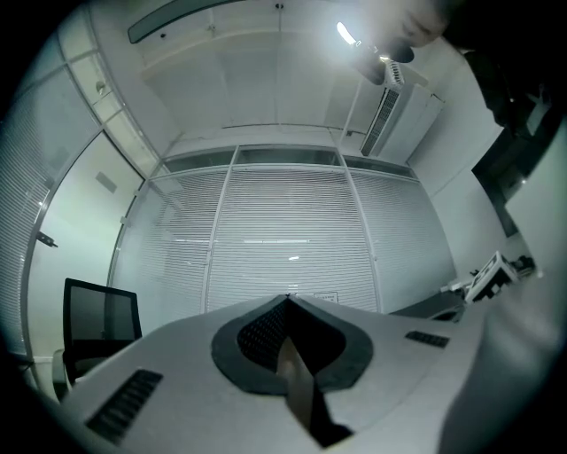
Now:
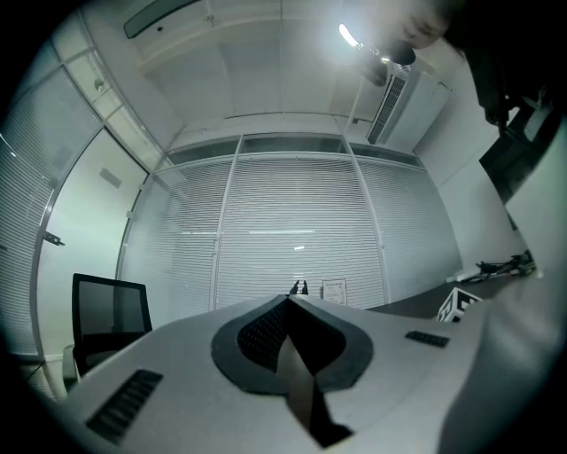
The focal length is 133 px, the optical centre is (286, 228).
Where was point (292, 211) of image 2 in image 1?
[285, 222]
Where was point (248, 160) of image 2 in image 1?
[243, 170]
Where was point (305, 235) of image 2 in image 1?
[298, 245]
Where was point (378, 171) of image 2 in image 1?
[371, 182]
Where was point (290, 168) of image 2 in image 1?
[284, 179]
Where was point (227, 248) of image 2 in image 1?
[220, 257]
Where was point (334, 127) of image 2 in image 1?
[328, 139]
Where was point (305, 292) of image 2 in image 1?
hidden
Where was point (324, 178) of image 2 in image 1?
[318, 189]
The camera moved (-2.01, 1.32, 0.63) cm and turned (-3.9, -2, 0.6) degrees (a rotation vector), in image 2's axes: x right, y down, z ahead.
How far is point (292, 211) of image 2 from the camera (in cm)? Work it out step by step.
Same point in image 1: (285, 222)
Lens distortion: small
Corrected for the turn = (285, 222) rotated by (3.9, 2, -0.6) degrees = (290, 213)
Parallax in x = 290 - 292 = -2 px, too small to triangulate
Estimated depth: about 106.6 cm
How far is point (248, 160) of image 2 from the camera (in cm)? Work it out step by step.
Same point in image 1: (243, 170)
Lens distortion: too large to triangulate
Estimated depth: about 128.2 cm
